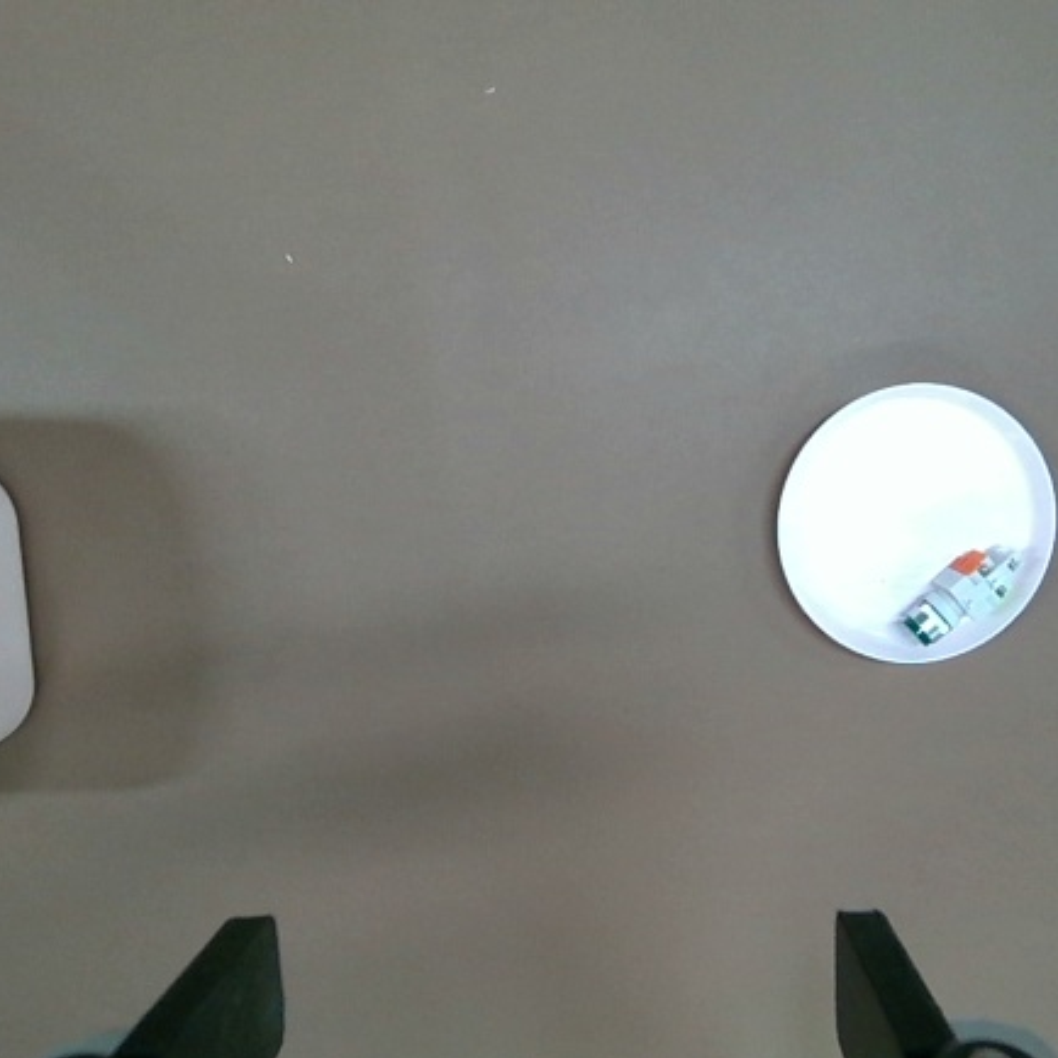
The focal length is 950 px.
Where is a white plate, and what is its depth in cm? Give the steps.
Position in the image: (920, 474)
Edge pixels: (916, 383), (916, 661)
Size in pixels = 661 − 383 = 278 px
Actual size ≈ 18.4 cm
Depth = focal length × actual size ÷ size in pixels = 950 × 18.4 ÷ 278 = 62.9 cm
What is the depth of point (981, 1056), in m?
0.105
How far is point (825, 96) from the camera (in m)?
0.594
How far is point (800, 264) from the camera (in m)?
0.611
